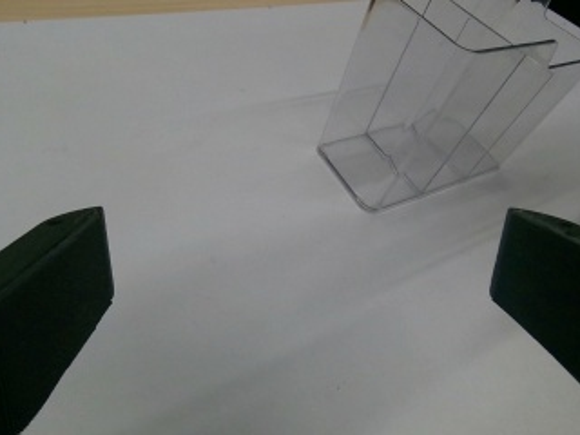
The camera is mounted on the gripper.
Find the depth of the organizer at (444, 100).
Around 16.9 cm

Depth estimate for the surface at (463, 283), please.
Around 21.4 cm

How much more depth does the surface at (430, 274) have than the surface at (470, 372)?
Around 2.9 cm

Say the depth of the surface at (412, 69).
Around 17.5 cm

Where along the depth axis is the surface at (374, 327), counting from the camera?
Around 18.6 cm

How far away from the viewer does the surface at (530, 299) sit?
Around 8.0 cm

